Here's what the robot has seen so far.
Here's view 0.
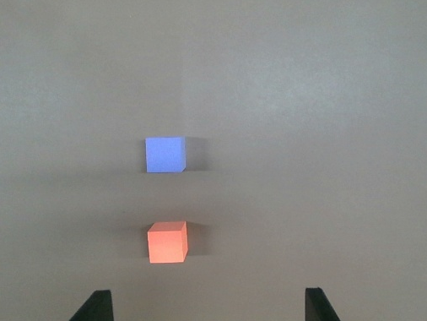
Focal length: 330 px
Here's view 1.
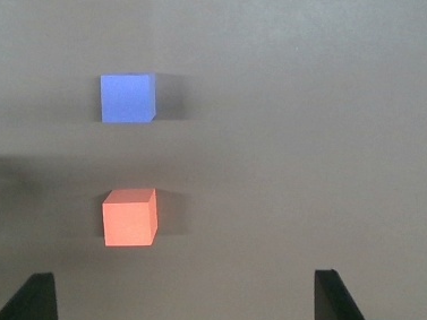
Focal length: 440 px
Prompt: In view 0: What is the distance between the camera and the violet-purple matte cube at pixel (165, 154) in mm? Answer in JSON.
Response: {"value_mm": 568}

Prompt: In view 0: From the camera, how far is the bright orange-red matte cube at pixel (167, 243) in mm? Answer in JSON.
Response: {"value_mm": 590}

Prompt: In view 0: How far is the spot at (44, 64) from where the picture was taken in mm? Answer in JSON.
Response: {"value_mm": 628}

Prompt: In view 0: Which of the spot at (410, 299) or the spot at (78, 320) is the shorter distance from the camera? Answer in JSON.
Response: {"value": "spot at (78, 320)"}

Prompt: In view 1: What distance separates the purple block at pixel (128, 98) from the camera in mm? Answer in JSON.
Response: {"value_mm": 542}

